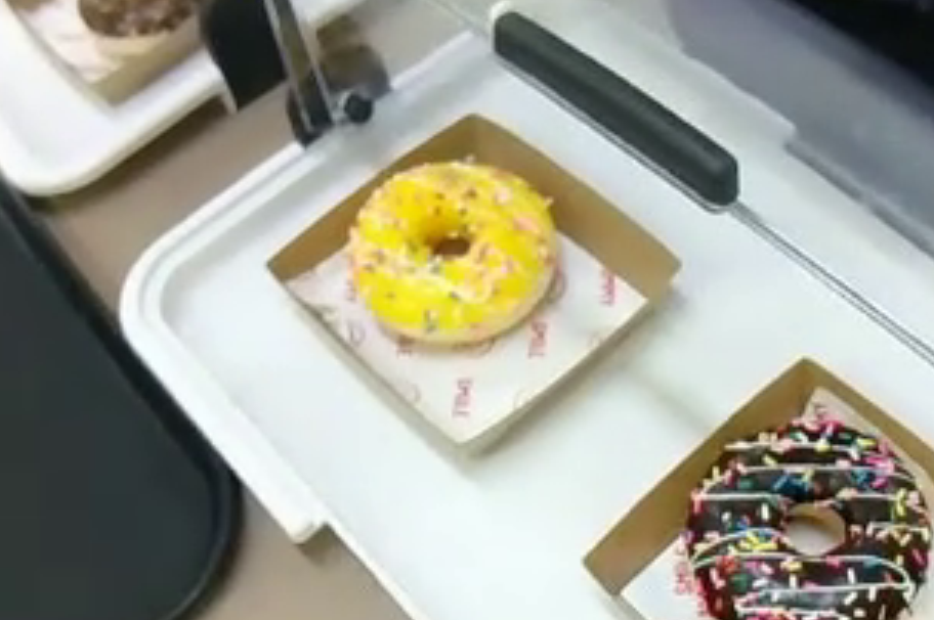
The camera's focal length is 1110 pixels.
### Check whether the yellow donut at pixel (453, 247) measures more than 20 cm from side to side. Yes or no?
no

### How far away from the viewer does the sprinkled donut at pixel (815, 471) sit, in cm?
41.0 cm

### What distance separates the yellow donut at pixel (453, 247) from the camera, in cm?
51.3 cm

